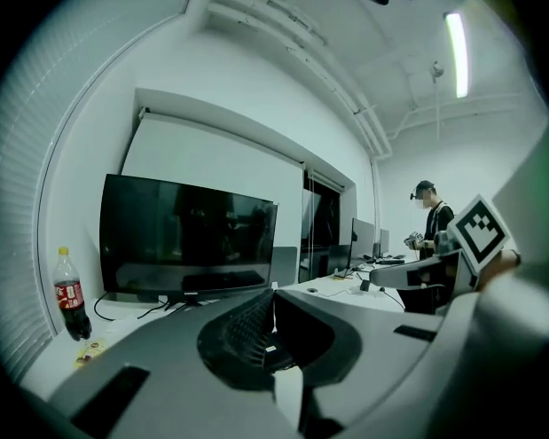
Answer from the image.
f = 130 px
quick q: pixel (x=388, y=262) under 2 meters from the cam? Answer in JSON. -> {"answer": true}
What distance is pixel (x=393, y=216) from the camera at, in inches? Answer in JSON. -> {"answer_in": 81.0}
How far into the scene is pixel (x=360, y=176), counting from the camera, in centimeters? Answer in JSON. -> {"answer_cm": 179.3}
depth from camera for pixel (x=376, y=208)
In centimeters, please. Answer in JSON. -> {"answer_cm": 216.5}
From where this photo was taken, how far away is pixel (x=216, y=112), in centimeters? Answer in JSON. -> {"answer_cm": 66.2}
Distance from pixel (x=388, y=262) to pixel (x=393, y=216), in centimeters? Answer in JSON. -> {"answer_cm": 129.1}
